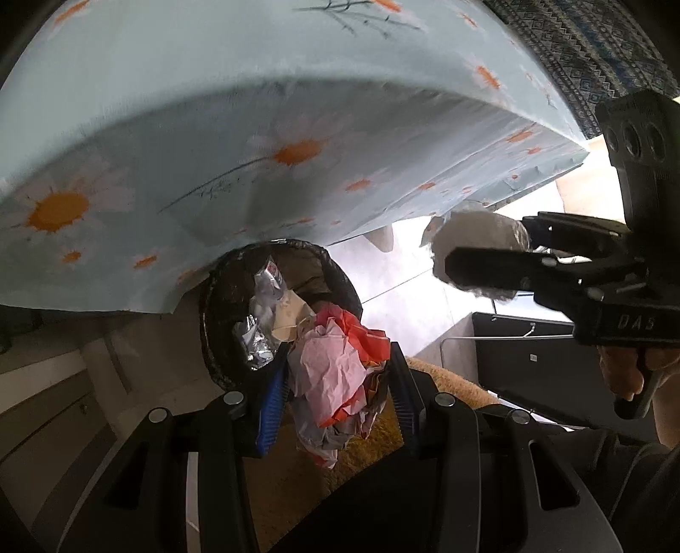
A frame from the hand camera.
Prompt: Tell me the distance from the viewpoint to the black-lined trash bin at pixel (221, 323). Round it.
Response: 39 centimetres

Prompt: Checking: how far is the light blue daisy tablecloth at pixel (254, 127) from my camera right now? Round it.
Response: 7 centimetres

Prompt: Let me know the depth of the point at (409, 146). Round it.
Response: 14 centimetres

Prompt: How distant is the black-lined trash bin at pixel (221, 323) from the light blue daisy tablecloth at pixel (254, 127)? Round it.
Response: 37 centimetres

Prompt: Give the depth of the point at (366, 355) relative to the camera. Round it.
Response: 10 centimetres

